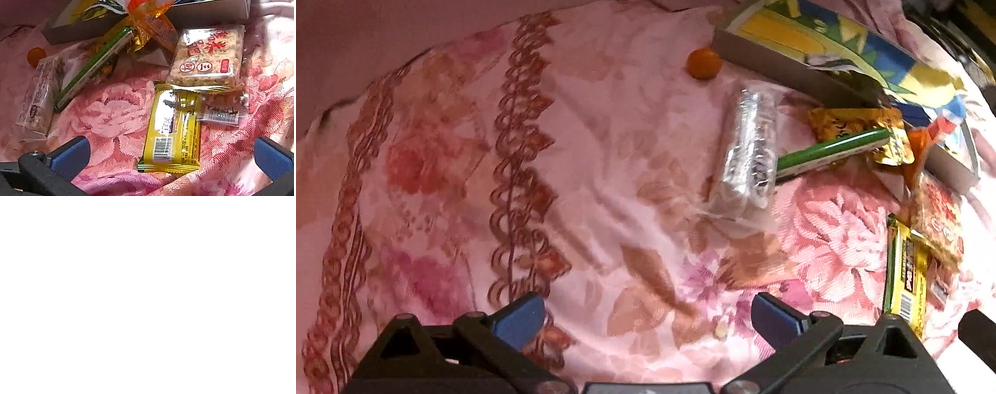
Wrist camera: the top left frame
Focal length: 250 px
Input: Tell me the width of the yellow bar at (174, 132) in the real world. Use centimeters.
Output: 5.3
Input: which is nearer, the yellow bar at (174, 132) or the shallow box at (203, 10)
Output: yellow bar
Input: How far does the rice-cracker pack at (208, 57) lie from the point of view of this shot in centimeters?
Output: 28.0
